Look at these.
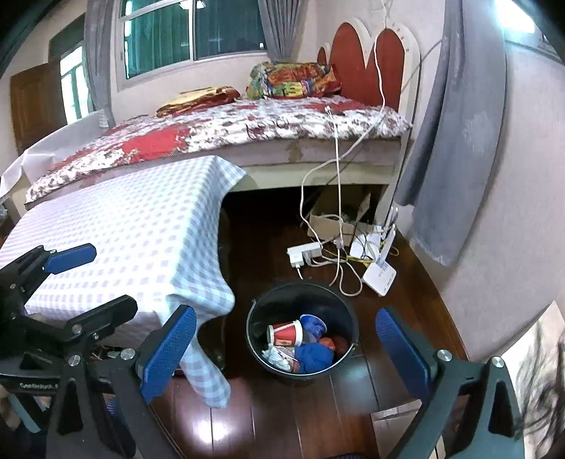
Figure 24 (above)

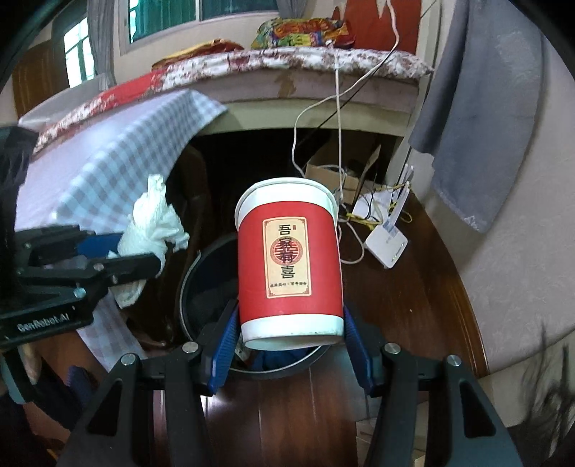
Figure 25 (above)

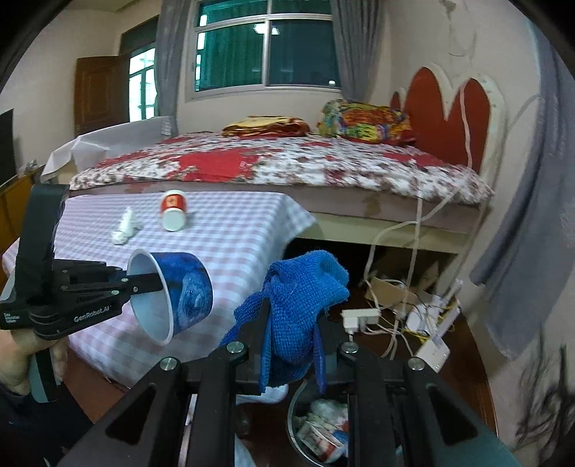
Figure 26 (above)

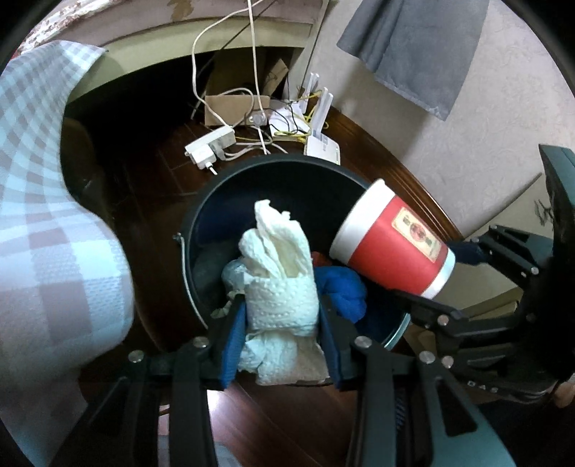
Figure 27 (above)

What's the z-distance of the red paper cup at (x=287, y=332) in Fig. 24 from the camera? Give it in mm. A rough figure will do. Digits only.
515
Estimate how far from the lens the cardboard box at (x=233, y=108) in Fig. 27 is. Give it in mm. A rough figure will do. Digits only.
541
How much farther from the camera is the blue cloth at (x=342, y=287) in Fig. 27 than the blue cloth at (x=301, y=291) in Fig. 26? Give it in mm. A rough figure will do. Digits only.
157
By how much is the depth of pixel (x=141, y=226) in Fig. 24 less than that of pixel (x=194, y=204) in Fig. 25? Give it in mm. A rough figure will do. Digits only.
270
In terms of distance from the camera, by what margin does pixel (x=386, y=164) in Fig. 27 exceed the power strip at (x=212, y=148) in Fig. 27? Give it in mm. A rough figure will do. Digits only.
108
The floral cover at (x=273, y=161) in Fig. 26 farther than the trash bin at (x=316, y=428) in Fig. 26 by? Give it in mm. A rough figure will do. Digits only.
246
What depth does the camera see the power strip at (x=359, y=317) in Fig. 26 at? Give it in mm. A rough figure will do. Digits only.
715
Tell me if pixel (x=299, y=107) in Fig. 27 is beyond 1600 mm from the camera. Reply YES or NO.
NO
